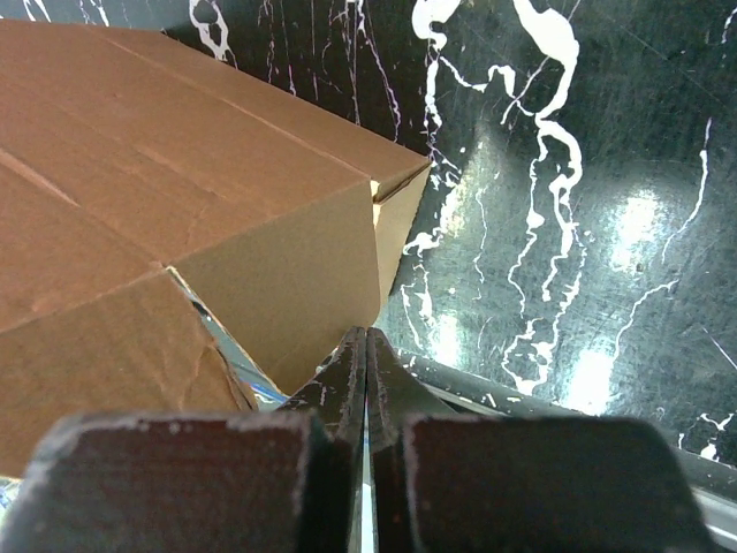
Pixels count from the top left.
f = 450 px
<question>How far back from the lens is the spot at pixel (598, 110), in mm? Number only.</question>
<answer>161</answer>
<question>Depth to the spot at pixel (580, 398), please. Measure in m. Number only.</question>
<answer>0.227</answer>
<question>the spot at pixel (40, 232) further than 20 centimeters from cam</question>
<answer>No</answer>
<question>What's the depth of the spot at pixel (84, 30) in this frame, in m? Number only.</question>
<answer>0.224</answer>
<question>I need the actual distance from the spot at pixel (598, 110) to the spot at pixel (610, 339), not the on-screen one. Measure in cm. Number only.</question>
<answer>10.1</answer>
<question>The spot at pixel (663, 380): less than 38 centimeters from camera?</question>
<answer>Yes</answer>
